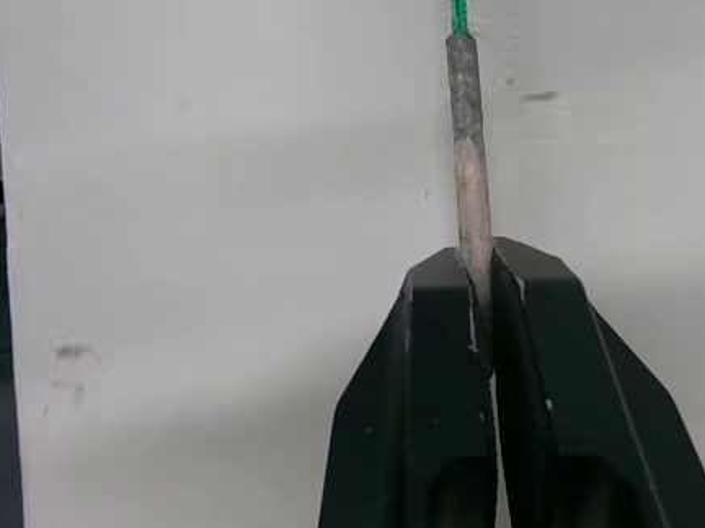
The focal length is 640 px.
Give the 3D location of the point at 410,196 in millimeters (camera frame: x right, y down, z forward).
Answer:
(10, -12, 114)

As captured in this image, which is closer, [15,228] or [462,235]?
[462,235]

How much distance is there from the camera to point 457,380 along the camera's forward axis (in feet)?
0.213

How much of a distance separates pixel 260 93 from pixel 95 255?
0.042 metres

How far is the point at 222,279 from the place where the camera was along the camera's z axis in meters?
0.116

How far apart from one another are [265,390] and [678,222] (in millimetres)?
79

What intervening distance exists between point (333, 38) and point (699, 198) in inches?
2.95

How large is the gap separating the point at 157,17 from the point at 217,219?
0.045 m

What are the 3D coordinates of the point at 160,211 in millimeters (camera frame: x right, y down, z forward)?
(-35, -10, 120)

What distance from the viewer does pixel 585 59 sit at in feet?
0.377

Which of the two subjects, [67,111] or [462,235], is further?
[67,111]

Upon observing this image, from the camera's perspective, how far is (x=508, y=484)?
0.075m

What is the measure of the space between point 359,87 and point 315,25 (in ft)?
0.054

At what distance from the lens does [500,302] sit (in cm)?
8.2

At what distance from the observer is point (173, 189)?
0.120m

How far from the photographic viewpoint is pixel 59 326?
0.118 metres

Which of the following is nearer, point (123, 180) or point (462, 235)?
point (462, 235)

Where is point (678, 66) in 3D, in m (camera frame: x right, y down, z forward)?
(0.063, -0.038, 0.115)

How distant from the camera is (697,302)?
106 mm

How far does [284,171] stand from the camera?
0.118m
